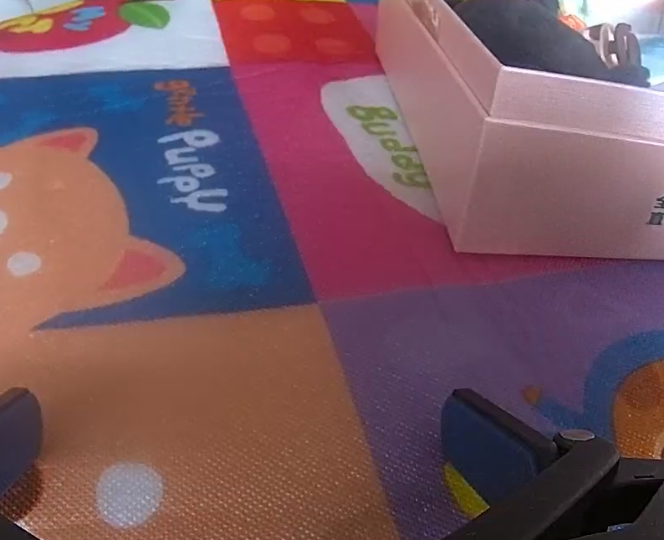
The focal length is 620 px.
Q1. Which has the larger distance to the camera, pixel (399,461) or pixel (533,347)? Tell me briefly.
A1. That's pixel (533,347).

Q2. So is pixel (236,139) further from the camera than 0.16m, would you say?
A2. Yep

Q3. Depth estimate for pixel (615,59), please. Report lengths in metres. Tell me briefly.
A3. It's about 0.238m away.

Q4. Distance of pixel (271,281) from the lens? Report lengths in metres. Tell me briefly.
A4. It's roughly 0.191m from the lens.

Q5. Find the real distance, not the image one, between pixel (399,461) and pixel (615,59). Report lengths in metres. Tell me briefly.
A5. Best guess: 0.194m.

Q6. From the camera, how far is pixel (202,201)? Report lengths in metres. Tell me briefly.
A6. The depth is 0.222m.

Q7. How far is pixel (521,87) from me, looking through this camera? Report lengths in metres. Tell me briefly.
A7. Depth: 0.174m.

Q8. What distance is there between pixel (202,201) and pixel (271,281)? Report lengths in metres. Tell me briefly.
A8. Best guess: 0.050m.

